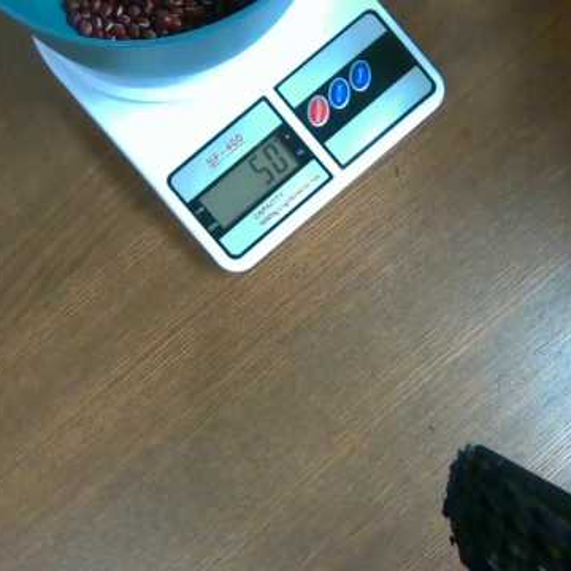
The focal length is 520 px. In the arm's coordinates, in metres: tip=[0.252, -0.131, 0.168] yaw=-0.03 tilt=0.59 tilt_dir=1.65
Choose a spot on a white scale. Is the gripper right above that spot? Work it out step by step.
White scale: pixel (248, 140)
Where the gripper would land: (241, 394)
Offset right in the image ≈ 0.004 m
Offset up in the image ≈ 0.130 m
Image right, in the arm's axes = (cos(yaw), sin(yaw)) = (cos(-0.03), sin(-0.03)) = (1.000, -0.030)
Image up, in the arm's axes = (-sin(yaw), cos(yaw)) = (0.030, 1.000)
Move = offset right × image right + offset up × image up = 0.004 × (1.000, -0.030) + 0.130 × (0.030, 1.000) = (0.008, 0.130) m
Goal = tip + move = (0.252, -0.131) + (0.008, 0.130) = (0.260, -0.001) m
Distance to move = √(0.008² + 0.130²) = 0.130 m
Lined up (within 0.02 m)? 0.130 ≥ 0.02, so no
